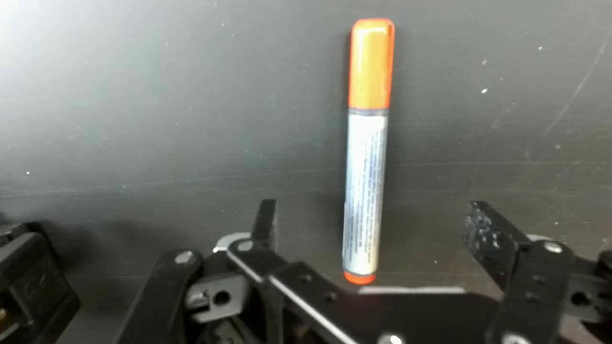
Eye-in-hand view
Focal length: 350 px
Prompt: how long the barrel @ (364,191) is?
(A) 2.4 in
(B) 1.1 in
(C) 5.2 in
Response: C

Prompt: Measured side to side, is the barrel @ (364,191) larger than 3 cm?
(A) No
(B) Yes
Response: A

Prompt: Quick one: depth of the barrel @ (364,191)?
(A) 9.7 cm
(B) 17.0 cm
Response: B

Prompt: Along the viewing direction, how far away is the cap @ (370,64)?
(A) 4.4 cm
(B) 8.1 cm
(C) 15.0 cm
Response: C

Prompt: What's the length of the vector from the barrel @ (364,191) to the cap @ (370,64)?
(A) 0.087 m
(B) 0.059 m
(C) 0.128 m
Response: B

